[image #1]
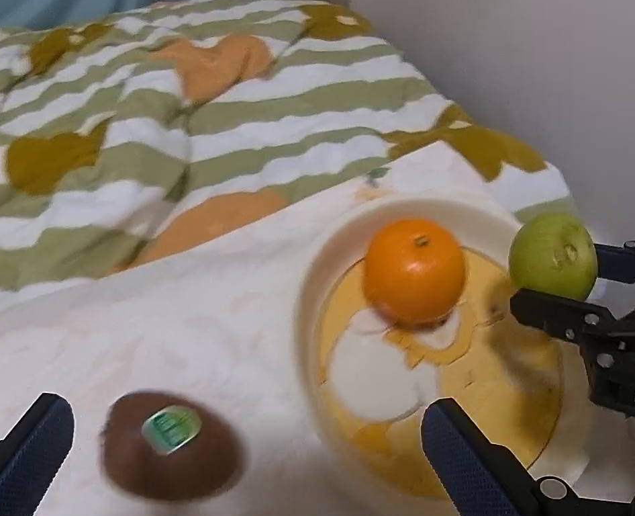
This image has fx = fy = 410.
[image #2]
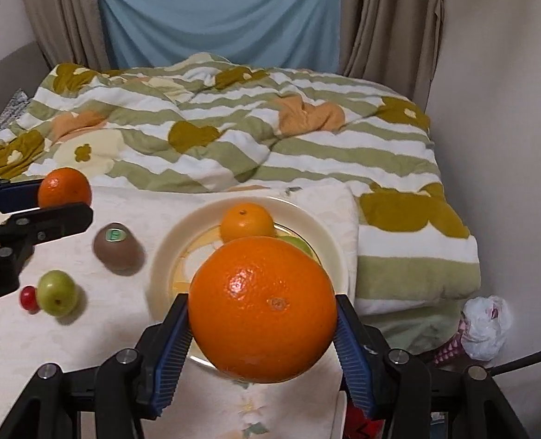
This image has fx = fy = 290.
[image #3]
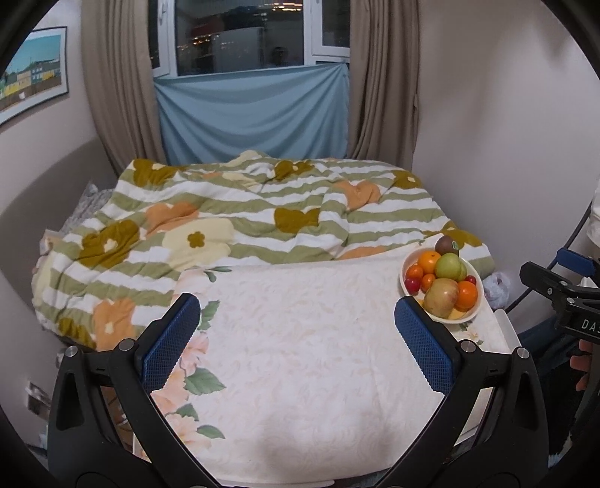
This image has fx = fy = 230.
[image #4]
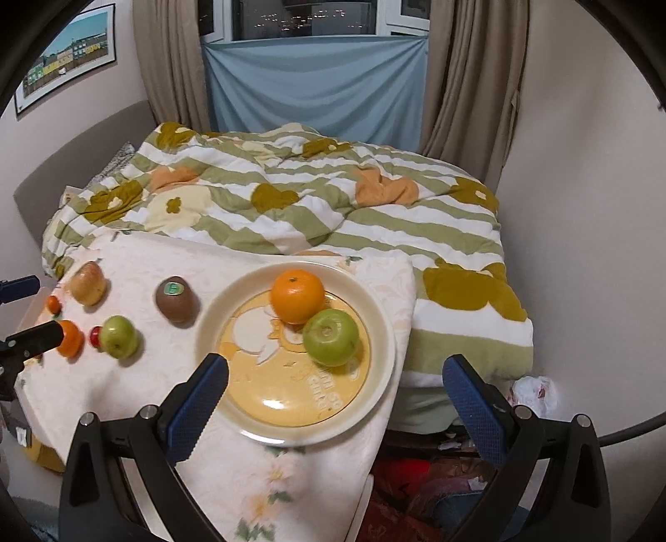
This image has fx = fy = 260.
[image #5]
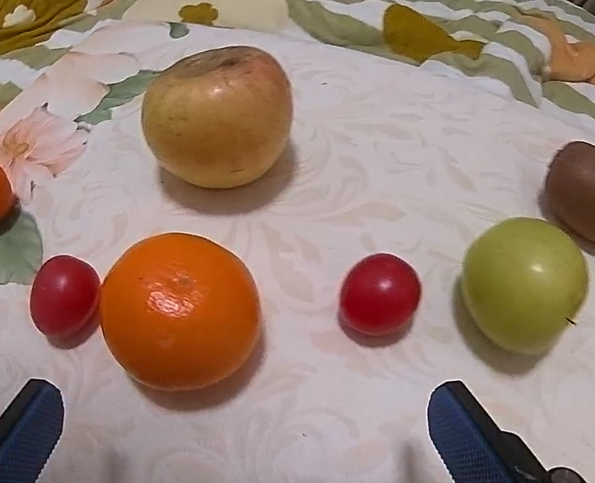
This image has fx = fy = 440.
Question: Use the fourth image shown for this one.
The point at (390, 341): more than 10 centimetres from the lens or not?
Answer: yes

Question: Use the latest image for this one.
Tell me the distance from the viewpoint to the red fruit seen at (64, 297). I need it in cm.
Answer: The camera is 15.3 centimetres from the red fruit seen at (64, 297).

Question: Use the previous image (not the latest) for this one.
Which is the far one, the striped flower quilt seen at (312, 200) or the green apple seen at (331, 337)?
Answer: Farther: the striped flower quilt

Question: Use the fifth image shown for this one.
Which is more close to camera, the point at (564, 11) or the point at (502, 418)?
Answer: The point at (502, 418) is in front.

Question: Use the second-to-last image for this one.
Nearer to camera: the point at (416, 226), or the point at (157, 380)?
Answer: The point at (157, 380).

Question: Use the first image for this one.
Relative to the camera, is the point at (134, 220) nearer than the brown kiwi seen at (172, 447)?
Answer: no

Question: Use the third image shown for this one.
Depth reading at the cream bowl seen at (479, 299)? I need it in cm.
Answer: 34.0 centimetres, roughly.

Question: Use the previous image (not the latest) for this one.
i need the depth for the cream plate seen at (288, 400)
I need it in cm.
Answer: Maybe 22.0 centimetres.

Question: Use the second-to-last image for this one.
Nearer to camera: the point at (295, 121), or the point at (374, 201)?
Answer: That would be the point at (374, 201).

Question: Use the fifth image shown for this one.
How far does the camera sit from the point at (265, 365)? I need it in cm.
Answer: The camera is 16.5 centimetres from the point at (265, 365).

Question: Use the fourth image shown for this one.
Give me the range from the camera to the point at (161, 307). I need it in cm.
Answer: I'd estimate 25.6 centimetres.

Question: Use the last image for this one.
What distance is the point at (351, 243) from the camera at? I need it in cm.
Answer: About 19.9 centimetres from the camera.

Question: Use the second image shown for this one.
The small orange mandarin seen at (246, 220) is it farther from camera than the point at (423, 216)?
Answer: no

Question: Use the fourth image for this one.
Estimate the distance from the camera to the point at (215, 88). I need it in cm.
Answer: I'd say 113.1 centimetres.

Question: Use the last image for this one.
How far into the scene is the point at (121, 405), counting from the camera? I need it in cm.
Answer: About 15.1 centimetres.

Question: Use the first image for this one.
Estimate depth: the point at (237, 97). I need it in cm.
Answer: The depth is 67.4 centimetres.

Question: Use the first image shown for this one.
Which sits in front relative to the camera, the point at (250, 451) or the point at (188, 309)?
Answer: The point at (250, 451), I think.

